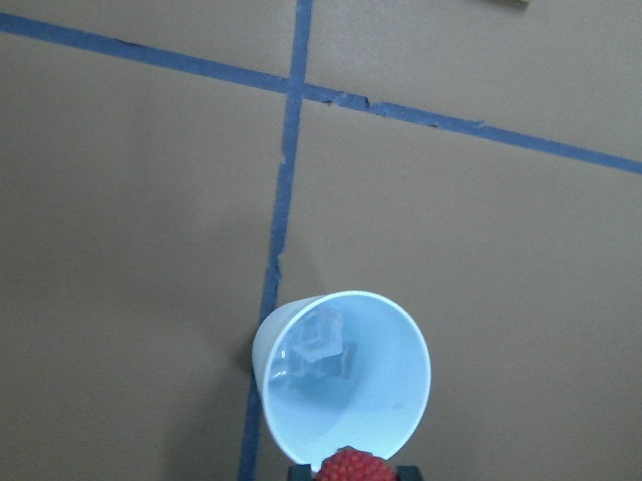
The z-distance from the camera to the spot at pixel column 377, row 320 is 228 millimetres.
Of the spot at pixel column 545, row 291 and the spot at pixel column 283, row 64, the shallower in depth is the spot at pixel column 283, row 64.
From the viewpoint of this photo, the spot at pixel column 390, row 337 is 227 millimetres away.
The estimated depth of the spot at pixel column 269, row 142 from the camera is 276 millimetres.
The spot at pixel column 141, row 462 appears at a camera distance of 246 millimetres.
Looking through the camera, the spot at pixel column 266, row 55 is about 278 millimetres away.
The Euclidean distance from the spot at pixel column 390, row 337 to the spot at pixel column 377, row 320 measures 10 millimetres.
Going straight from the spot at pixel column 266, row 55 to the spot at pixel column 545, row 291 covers 249 millimetres.
